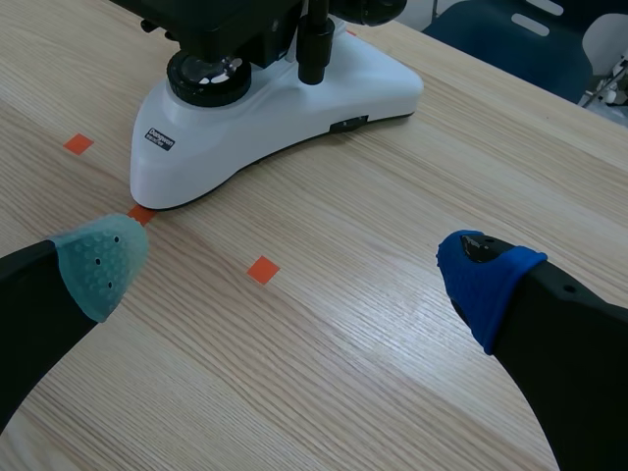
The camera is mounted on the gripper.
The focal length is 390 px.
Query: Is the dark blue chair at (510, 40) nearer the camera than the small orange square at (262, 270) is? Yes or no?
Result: no
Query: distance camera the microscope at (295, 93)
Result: 33.0 centimeters
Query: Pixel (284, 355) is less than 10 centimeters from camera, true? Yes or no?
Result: no
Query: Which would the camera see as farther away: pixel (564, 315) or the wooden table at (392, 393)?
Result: the wooden table at (392, 393)
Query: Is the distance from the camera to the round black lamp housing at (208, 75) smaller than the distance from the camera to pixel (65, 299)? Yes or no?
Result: no
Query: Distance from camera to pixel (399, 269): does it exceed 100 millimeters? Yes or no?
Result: yes
